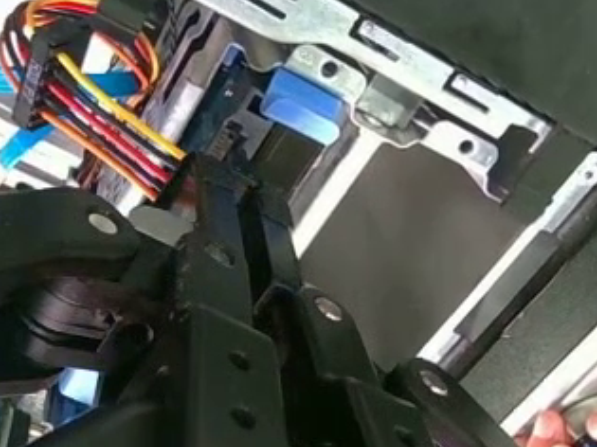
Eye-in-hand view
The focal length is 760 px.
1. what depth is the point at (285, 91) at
around 15.7 cm
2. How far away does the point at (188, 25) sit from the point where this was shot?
around 21.2 cm
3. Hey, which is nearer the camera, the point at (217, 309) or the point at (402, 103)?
the point at (217, 309)
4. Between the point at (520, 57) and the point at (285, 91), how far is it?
around 4.4 cm
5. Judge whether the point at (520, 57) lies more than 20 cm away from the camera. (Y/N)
N
